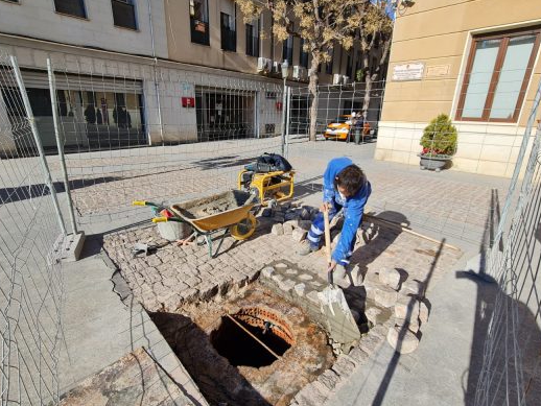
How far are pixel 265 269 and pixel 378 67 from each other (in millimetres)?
18381

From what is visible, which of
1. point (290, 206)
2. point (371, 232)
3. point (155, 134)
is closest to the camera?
point (371, 232)

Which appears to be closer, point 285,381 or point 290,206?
point 285,381

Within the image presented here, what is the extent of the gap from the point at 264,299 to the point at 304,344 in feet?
2.24

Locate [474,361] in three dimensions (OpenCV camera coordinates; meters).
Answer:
(1.52, 1.19, 2.12)

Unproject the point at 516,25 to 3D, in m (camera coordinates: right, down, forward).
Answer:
(6.08, -4.39, 7.13)

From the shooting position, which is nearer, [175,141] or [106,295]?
[106,295]

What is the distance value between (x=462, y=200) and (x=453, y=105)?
3.92 metres

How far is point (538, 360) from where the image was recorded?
6.98 ft

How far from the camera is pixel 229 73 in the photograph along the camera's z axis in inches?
591

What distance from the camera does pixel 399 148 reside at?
9616 mm

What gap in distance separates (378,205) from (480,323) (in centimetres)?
314

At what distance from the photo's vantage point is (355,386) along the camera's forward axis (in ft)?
6.28

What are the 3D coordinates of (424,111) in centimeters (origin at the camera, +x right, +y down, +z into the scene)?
(470, -280, 874)

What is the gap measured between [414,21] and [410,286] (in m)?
9.03

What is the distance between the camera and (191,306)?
9.44ft

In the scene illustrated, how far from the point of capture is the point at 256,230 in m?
4.47

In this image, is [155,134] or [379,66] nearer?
[155,134]

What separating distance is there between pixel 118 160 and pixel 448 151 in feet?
34.5

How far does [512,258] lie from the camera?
233cm

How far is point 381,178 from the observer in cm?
759

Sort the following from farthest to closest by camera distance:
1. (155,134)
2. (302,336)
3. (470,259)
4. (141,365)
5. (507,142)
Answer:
(155,134)
(507,142)
(470,259)
(302,336)
(141,365)

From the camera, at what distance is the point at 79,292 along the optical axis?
277cm
